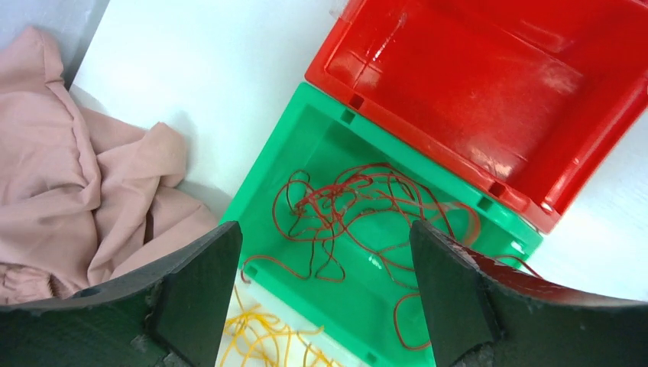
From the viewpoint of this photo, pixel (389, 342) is 21 cm away.
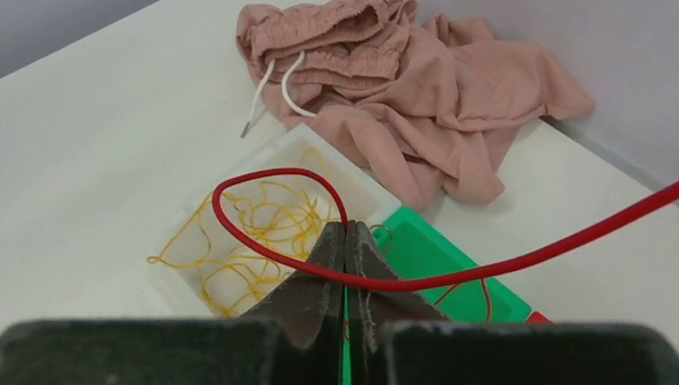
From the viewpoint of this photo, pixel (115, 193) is 50 cm away.
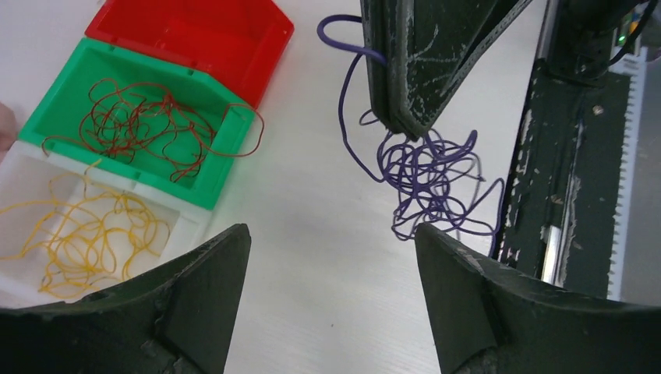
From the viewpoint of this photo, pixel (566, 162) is 39 cm away.
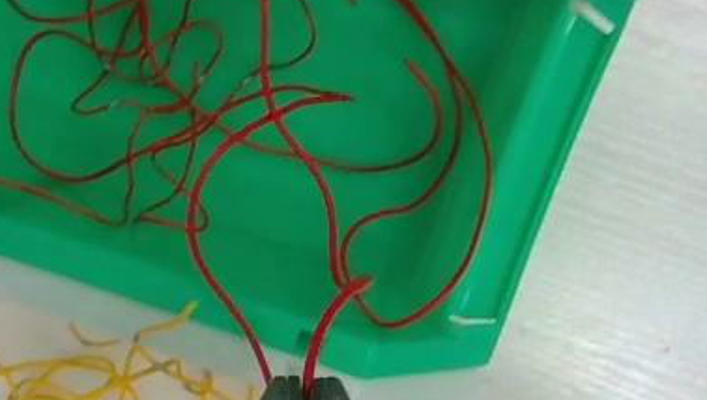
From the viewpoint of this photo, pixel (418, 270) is 25 cm away.
